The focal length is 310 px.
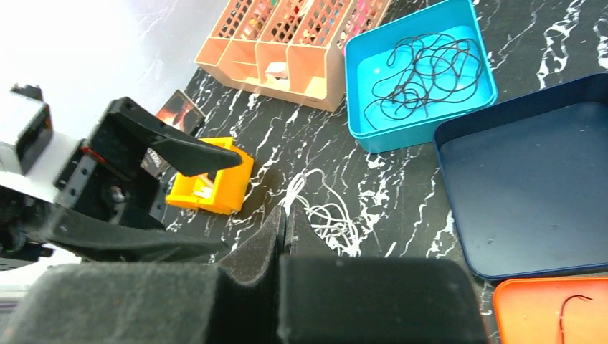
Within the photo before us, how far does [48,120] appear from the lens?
21.9 centimetres

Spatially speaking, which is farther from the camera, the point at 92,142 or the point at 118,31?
the point at 118,31

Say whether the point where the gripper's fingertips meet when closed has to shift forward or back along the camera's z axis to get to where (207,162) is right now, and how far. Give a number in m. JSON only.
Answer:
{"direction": "forward", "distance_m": 0.162}

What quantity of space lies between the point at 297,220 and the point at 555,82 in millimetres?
425

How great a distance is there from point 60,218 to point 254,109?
469 mm

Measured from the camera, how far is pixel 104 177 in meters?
0.261

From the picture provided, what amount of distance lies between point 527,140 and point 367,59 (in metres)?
0.277

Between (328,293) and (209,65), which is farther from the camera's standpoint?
(209,65)

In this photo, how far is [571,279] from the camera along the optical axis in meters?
0.273

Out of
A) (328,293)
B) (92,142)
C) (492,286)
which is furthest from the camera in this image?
(492,286)

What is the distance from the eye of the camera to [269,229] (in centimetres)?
10.8

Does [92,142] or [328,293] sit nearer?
[328,293]

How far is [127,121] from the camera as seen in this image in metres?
0.270

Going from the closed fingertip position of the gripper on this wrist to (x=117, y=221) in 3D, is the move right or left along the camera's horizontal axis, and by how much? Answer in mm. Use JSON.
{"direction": "left", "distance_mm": 144}

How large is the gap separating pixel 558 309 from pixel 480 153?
0.185 metres

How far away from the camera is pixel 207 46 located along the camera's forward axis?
2.160 ft

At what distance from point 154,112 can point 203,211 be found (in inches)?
14.31

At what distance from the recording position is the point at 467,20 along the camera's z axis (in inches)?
17.66

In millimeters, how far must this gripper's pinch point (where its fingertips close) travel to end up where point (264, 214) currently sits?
390

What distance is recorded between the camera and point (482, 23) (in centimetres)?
45.3

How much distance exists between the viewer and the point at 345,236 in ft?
1.457

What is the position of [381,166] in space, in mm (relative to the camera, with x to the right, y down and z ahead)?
(113, -13, 454)

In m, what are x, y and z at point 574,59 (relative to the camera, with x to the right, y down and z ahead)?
(0.331, -0.141, 0.377)

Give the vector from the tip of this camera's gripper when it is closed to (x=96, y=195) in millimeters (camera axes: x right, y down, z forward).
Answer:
(-161, -1, 100)

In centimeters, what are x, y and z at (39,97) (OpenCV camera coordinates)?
(-18.1, -5.3, 21.1)

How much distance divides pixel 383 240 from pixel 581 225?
20.9 centimetres

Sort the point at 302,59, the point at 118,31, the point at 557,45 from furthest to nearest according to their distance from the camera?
1. the point at 118,31
2. the point at 302,59
3. the point at 557,45
